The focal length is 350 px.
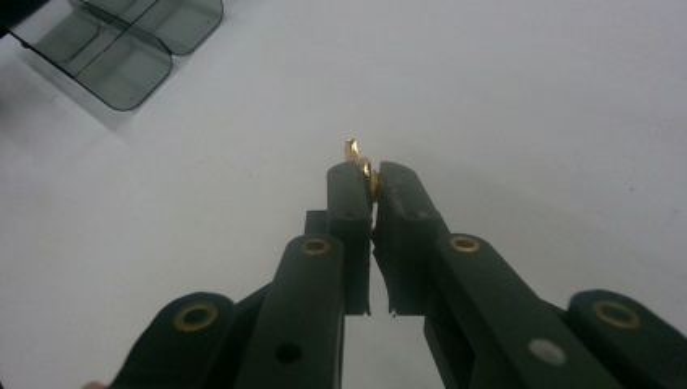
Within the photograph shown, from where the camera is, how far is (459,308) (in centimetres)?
6.2

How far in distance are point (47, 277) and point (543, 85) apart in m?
0.31

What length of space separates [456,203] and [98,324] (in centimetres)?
20.4

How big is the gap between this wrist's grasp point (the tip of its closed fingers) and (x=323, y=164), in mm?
95

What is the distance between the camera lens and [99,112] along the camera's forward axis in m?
0.28

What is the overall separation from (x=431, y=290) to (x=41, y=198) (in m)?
0.29

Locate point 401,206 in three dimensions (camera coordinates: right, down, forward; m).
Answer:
(0.014, 0.003, 0.083)

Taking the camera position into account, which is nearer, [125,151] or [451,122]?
[451,122]

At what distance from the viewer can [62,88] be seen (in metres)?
0.31

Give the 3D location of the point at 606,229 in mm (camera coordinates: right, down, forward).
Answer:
(114, 15, 151)

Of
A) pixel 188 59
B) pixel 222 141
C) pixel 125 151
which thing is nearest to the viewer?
pixel 222 141

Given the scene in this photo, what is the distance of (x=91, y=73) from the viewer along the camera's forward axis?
0.30m

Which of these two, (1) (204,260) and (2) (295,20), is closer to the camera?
(1) (204,260)

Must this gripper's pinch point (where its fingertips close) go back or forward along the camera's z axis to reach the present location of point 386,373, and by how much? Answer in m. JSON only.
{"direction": "forward", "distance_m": 0.036}

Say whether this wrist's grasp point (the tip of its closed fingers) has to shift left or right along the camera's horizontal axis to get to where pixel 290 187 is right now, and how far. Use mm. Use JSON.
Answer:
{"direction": "left", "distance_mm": 38}

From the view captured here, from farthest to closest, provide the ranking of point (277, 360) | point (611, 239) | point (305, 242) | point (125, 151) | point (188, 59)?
point (188, 59) → point (125, 151) → point (611, 239) → point (305, 242) → point (277, 360)

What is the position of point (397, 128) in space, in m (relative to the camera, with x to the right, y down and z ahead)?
(0.031, -0.037, 0.200)

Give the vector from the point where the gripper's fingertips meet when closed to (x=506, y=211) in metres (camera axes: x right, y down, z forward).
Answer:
(0.068, 0.002, 0.052)

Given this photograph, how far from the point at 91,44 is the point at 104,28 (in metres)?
0.02

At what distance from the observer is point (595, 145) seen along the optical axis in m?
0.17

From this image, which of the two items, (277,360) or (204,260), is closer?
(277,360)

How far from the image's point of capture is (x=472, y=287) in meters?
0.06

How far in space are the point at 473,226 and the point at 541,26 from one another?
13.3cm

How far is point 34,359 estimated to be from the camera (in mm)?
195

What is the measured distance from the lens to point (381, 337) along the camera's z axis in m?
0.15

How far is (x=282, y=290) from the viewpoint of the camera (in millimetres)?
62

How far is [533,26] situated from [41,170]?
0.36 metres
